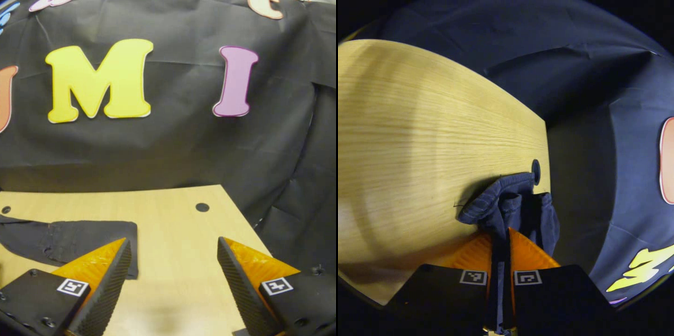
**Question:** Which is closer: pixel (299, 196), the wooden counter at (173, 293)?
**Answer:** In the depth comparison of pixel (299, 196) and the wooden counter at (173, 293), the closer one is the wooden counter at (173, 293).

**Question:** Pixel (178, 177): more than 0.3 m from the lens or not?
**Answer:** yes

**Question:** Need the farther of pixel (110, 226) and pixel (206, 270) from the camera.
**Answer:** In this photo, of pixel (110, 226) and pixel (206, 270), the more distant one is pixel (110, 226).

